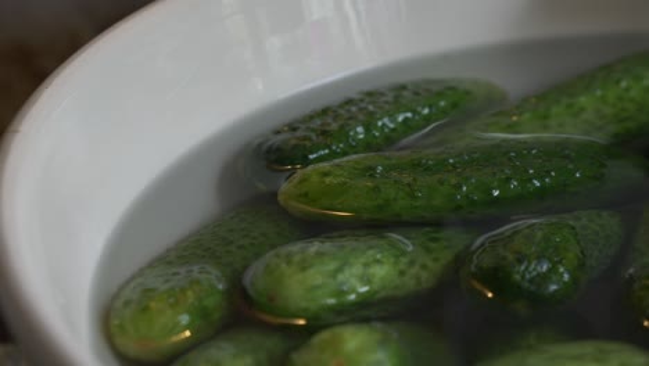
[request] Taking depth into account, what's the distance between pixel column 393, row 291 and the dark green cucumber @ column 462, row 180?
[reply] approx. 4.9 centimeters
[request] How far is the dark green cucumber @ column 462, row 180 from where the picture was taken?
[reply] approx. 42.2 centimeters
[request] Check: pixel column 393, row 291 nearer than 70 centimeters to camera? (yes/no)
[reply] yes
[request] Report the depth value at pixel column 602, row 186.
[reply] approx. 43.1 centimeters
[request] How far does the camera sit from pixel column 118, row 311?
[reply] approx. 38.6 centimeters
